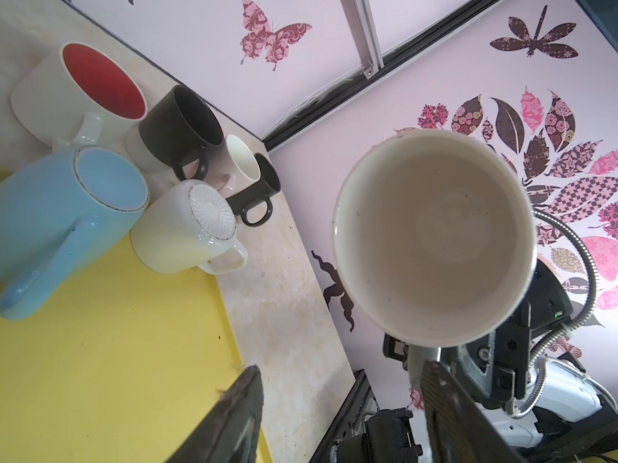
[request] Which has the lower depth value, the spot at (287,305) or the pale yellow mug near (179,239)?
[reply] The pale yellow mug near (179,239) is the nearer one.
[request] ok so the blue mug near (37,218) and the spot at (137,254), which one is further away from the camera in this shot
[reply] The spot at (137,254), I'd say.
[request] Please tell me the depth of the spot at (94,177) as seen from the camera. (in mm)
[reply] 227 mm from the camera.
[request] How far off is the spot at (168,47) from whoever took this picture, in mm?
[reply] Roughly 588 mm from the viewpoint.
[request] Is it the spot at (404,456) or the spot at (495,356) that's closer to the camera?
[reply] The nearer one is the spot at (495,356).
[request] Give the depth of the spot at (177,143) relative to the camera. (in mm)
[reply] Estimated at 392 mm.
